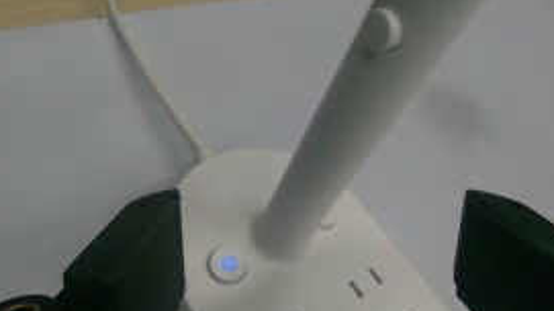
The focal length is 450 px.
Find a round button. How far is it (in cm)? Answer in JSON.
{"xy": [227, 262], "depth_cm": 17.6}
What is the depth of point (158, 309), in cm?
8.4
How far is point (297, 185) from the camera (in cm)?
15.2
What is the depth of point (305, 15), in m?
0.35
